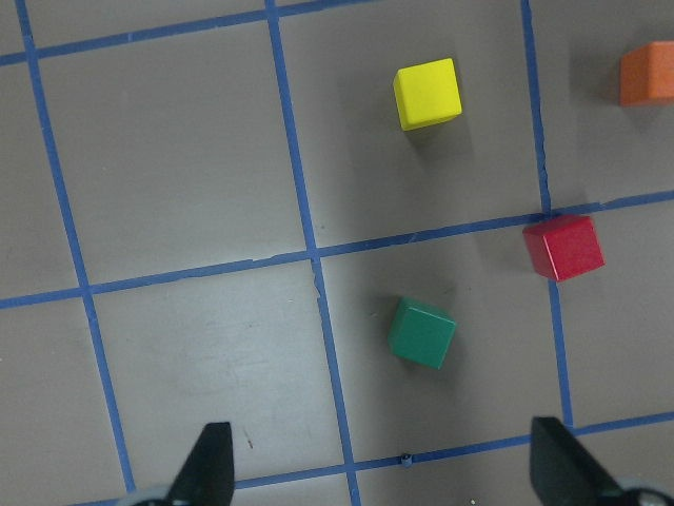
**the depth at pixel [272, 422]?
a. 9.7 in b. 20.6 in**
b. 20.6 in

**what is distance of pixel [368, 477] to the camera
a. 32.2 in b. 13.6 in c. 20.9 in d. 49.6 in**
c. 20.9 in

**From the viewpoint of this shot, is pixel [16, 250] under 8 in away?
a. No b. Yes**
a. No

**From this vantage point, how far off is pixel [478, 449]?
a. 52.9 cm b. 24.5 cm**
a. 52.9 cm

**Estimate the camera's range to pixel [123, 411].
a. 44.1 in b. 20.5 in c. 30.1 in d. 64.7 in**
b. 20.5 in

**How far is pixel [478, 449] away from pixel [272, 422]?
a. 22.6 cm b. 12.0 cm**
a. 22.6 cm

